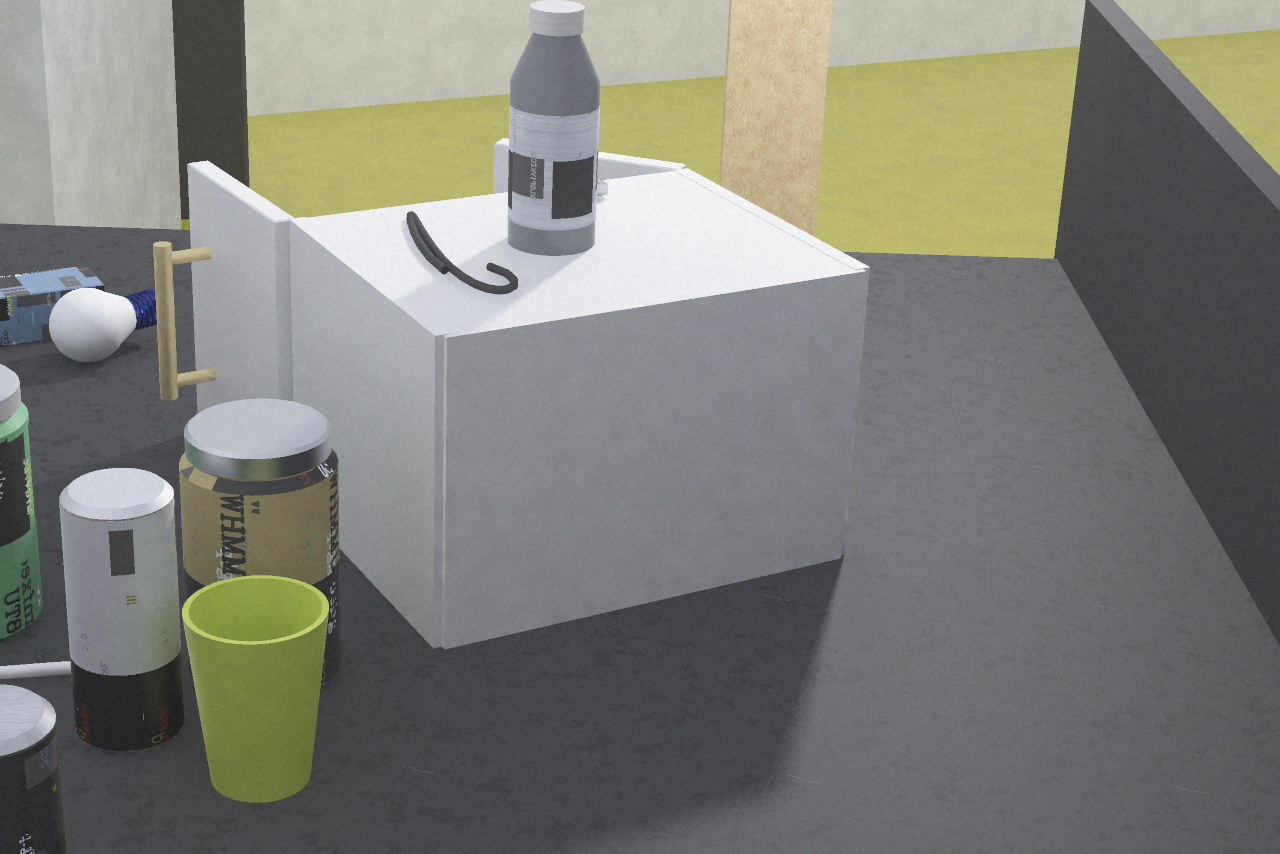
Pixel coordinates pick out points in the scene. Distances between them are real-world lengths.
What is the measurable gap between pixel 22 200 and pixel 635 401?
1.42 metres

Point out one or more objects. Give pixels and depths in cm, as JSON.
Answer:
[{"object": "can", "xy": [123, 609], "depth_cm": 105.3}]

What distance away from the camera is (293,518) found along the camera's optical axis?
109.6cm

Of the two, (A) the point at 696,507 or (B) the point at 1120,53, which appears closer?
(A) the point at 696,507

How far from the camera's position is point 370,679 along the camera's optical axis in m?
1.17

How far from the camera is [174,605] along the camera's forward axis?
107.5cm

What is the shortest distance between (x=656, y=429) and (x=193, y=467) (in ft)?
0.84

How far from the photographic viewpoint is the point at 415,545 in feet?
3.93

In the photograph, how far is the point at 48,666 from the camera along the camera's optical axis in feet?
3.78

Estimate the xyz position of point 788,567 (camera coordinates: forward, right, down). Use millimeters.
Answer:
(1300, 87, 82)

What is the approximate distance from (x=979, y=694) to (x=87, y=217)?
1694 millimetres

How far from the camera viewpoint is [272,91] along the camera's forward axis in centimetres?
449.0

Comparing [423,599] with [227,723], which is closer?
[227,723]

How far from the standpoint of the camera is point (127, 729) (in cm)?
107.9

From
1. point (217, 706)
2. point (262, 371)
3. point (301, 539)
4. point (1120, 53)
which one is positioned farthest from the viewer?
point (1120, 53)

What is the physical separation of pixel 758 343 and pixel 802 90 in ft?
3.63

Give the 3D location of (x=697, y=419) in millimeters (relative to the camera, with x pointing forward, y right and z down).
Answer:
(1226, 32, -4)

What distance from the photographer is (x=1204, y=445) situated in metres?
1.40
